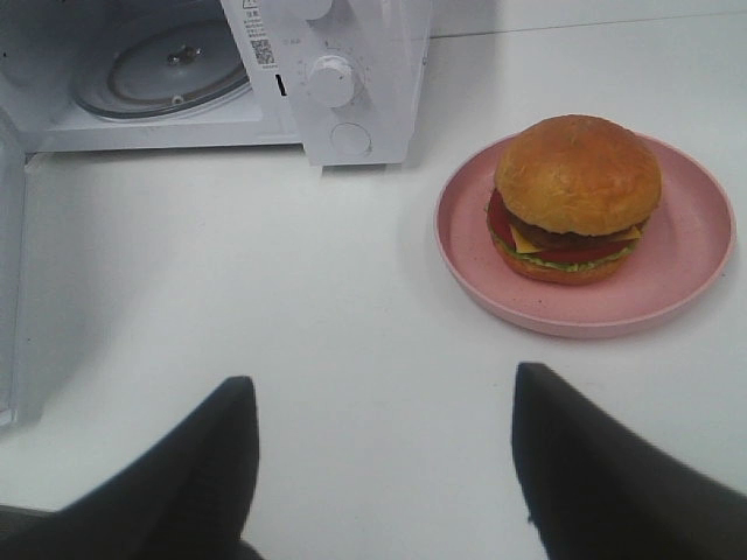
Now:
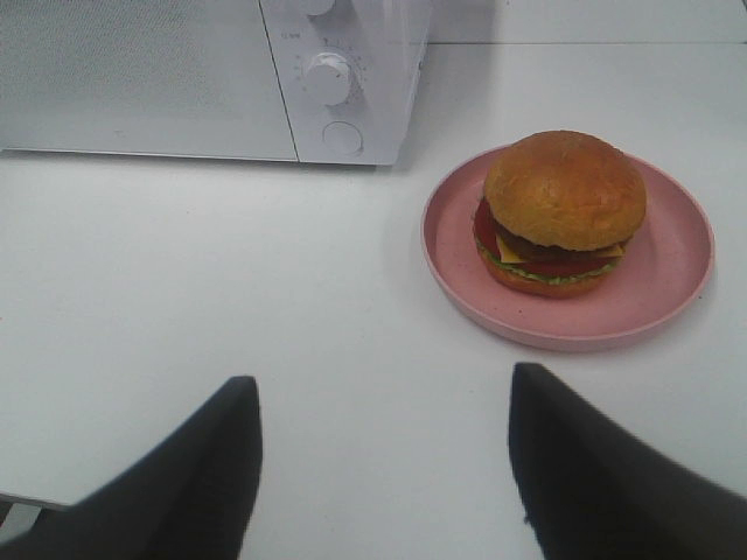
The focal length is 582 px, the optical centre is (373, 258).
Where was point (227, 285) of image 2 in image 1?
[245, 292]
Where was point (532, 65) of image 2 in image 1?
[538, 51]
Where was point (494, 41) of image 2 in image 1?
[498, 30]
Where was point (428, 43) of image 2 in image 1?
[431, 38]
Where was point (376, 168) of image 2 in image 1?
[386, 166]
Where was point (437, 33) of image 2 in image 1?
[439, 25]
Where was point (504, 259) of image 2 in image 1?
[520, 249]
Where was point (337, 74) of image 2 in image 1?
[340, 75]
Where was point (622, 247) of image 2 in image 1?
[640, 229]
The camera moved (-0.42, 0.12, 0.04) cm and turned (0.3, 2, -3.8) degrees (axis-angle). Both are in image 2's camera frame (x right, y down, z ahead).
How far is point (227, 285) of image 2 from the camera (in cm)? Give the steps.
Same point in image 1: (245, 292)
Lens distortion: small
With the camera's turn undone = (245, 292) rotated by (-0.3, -2, 3.8) degrees = (221, 286)
Parallax in x = 221 - 227 = -6 px, too small to triangulate
Depth by eye ~ 46.8 cm
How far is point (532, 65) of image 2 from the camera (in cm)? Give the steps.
Same point in image 1: (538, 51)
Lens distortion: small
With the camera's turn undone = (538, 51) rotated by (-0.3, -2, 3.8) degrees = (529, 67)
Parallax in x = 529 - 532 = -3 px, too small to triangulate
Depth by eye ~ 63.0 cm
